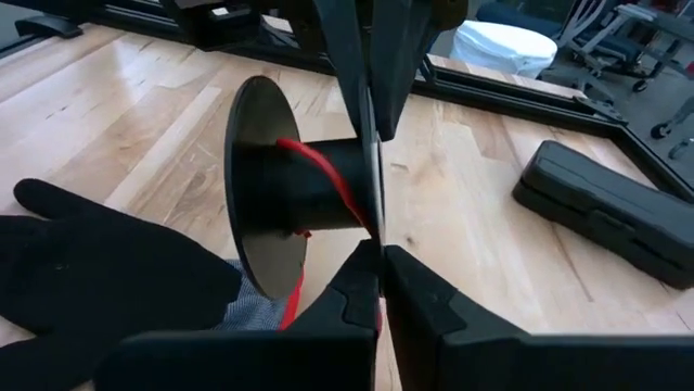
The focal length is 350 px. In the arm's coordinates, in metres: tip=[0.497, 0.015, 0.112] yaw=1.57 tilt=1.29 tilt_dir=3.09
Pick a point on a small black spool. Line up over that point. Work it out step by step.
Small black spool: at (285, 202)
Where the gripper would land: (382, 257)
Offset right in the image ≈ -0.032 m
Offset up in the image ≈ 0.016 m
Image right, in the arm's axes = (cos(yaw), sin(yaw)) = (cos(1.57), sin(1.57)) = (0.001, 1.000)
Image up, in the arm's axes = (-sin(yaw), cos(yaw)) = (-1.000, 0.001)
Move = offset right × image right + offset up × image up = -0.032 × (0.001, 1.000) + 0.016 × (-1.000, 0.001) = (-0.016, -0.032) m
Goal = tip + move = (0.497, 0.015) + (-0.016, -0.032) = (0.481, -0.017) m
Distance to move = √((-0.016)² + (-0.032)²) = 0.036 m
Lined up already (within 0.02 m)? 0.036 ≥ 0.02, so no
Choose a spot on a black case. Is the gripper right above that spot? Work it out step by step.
Black case: at (625, 215)
Where the gripper would land: (382, 257)
Offset right in the image ≈ 0.233 m
Offset up in the image ≈ 0.145 m
Image right, in the arm's axes = (cos(yaw), sin(yaw)) = (cos(1.57), sin(1.57)) = (0.001, 1.000)
Image up, in the arm's axes = (-sin(yaw), cos(yaw)) = (-1.000, 0.001)
Move = offset right × image right + offset up × image up = 0.233 × (0.001, 1.000) + 0.145 × (-1.000, 0.001) = (-0.145, 0.233) m
Goal = tip + move = (0.497, 0.015) + (-0.145, 0.233) = (0.352, 0.248) m
Distance to move = √((-0.145)² + 0.233²) = 0.274 m
Lined up (within 0.02 m)? 0.274 ≥ 0.02, so no
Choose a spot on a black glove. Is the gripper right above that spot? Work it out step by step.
Black glove: at (110, 278)
Where the gripper would land: (382, 257)
Offset right in the image ≈ -0.124 m
Offset up in the image ≈ 0.046 m (as if seen from straight overhead; perspective puts the point's pixel below the landing spot)
Image right, in the arm's axes = (cos(yaw), sin(yaw)) = (cos(1.57), sin(1.57)) = (0.001, 1.000)
Image up, in the arm's axes = (-sin(yaw), cos(yaw)) = (-1.000, 0.001)
Move = offset right × image right + offset up × image up = -0.124 × (0.001, 1.000) + 0.046 × (-1.000, 0.001) = (-0.046, -0.124) m
Goal = tip + move = (0.497, 0.015) + (-0.046, -0.124) = (0.451, -0.109) m
Distance to move = √((-0.046)² + (-0.124)²) = 0.132 m
Lined up (within 0.02 m)? 0.132 ≥ 0.02, so no
